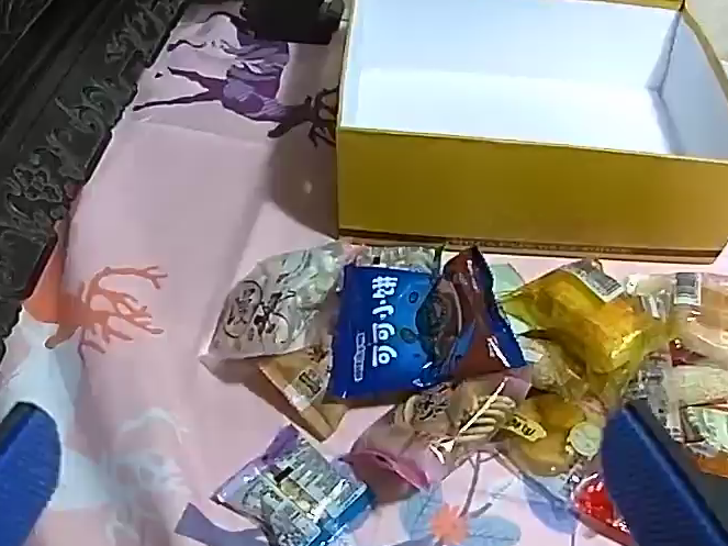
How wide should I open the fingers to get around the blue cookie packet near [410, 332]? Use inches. 3.0 in
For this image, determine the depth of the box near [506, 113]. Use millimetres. 627 mm
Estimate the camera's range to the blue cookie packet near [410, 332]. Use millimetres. 425 mm
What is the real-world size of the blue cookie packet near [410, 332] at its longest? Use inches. 4.2 in
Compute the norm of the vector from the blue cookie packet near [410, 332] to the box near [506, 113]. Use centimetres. 29.1 cm
